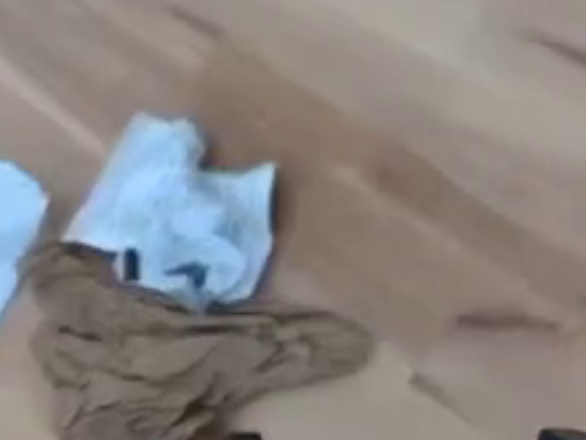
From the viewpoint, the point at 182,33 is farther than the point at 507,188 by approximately 61 millimetres.
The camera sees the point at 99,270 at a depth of 289 millimetres.
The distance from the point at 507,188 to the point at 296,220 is 67 millimetres.
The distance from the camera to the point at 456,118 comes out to 271 millimetres.
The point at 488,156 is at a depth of 263 millimetres.
